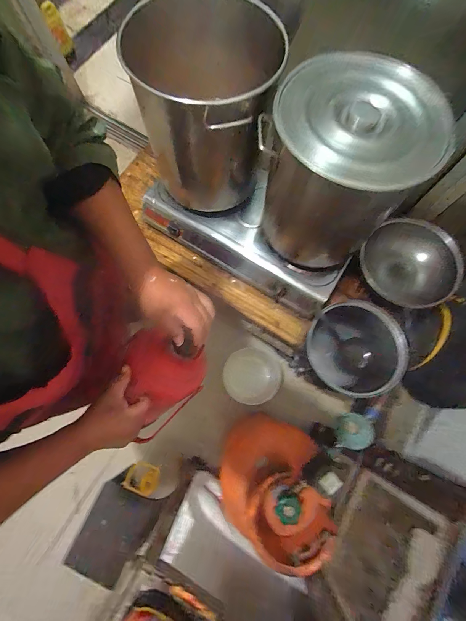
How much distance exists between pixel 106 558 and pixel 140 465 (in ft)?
0.961

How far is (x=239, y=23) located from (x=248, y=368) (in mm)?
1122

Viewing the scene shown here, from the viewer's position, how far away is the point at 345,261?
0.848 m

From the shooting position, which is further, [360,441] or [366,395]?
[366,395]

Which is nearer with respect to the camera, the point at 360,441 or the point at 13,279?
the point at 13,279

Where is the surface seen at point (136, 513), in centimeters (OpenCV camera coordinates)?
(-34.2, 71.9, 92.4)

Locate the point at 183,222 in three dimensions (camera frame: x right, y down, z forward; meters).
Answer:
(-0.171, -0.295, 0.930)

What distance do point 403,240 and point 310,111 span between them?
1.945 ft

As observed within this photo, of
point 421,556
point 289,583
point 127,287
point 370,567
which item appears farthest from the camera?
point 289,583

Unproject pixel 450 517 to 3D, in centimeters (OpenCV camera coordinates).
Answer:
(37.0, 35.6, 45.2)

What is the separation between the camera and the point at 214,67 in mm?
874

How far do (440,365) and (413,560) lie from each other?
765mm

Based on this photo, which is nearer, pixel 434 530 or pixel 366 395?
pixel 434 530

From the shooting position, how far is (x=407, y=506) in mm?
540

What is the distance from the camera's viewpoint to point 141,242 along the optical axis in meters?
0.410

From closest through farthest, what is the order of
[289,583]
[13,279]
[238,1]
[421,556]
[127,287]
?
[13,279] < [127,287] < [421,556] < [238,1] < [289,583]

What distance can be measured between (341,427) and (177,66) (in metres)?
1.209

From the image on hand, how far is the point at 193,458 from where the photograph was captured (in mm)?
1097

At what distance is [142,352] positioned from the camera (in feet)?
1.639

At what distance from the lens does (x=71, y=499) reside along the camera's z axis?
3.522ft

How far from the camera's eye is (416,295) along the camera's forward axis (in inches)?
36.98

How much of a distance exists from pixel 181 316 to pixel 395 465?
0.610 metres

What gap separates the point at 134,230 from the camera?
405mm
